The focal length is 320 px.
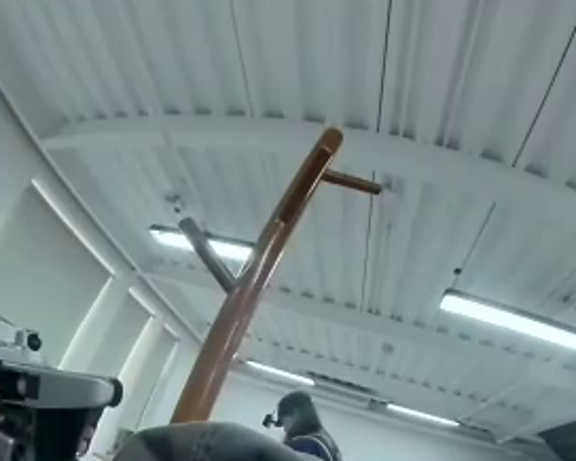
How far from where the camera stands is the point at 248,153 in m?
2.285

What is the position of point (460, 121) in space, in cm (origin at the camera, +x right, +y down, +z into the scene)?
(80.9, -59.0, 150.8)

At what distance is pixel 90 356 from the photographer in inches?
137.34

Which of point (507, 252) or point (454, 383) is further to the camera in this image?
point (454, 383)

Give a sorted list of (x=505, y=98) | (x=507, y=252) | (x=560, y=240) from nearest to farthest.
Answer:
(x=505, y=98)
(x=560, y=240)
(x=507, y=252)

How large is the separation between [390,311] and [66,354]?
3.691 meters

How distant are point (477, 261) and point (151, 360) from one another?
4.589 m

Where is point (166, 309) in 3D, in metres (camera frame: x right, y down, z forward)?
(-1.851, 1.088, 4.740)

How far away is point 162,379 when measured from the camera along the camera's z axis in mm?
4529

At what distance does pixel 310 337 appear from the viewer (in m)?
4.028

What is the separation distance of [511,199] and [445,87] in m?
0.636

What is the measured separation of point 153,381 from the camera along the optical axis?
14.922 ft

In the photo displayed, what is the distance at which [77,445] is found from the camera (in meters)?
0.241

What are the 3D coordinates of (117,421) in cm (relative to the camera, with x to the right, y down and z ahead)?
(-262.8, 251.1, 396.3)

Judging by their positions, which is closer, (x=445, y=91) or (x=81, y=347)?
(x=445, y=91)

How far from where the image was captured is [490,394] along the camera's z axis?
3.303m

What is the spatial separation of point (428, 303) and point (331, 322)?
3.413 ft

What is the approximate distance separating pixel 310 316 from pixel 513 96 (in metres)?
2.612

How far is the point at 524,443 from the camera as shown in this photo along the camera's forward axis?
10.927 ft

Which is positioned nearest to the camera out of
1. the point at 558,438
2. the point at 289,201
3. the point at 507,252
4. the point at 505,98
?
the point at 289,201

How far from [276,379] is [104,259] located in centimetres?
289.6

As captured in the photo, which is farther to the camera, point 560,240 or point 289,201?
point 560,240

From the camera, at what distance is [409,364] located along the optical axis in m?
3.557
